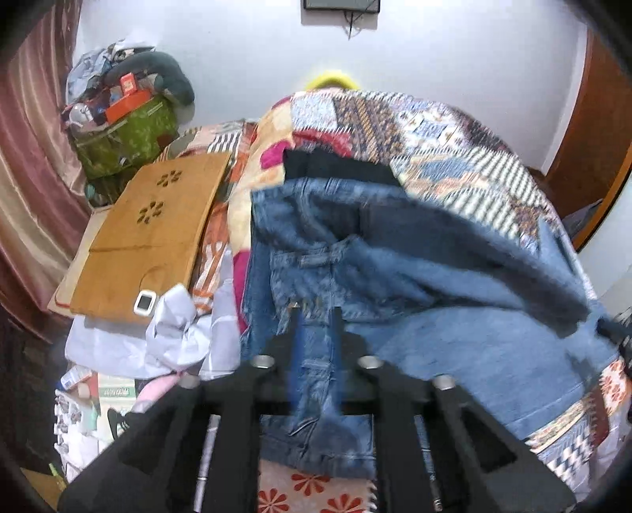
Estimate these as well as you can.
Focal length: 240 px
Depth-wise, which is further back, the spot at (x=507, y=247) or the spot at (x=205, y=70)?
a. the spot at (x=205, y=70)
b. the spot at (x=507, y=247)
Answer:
a
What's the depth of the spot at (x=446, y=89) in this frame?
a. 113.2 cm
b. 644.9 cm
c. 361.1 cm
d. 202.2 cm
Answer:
a
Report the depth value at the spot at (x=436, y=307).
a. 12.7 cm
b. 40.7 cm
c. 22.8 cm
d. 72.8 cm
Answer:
c
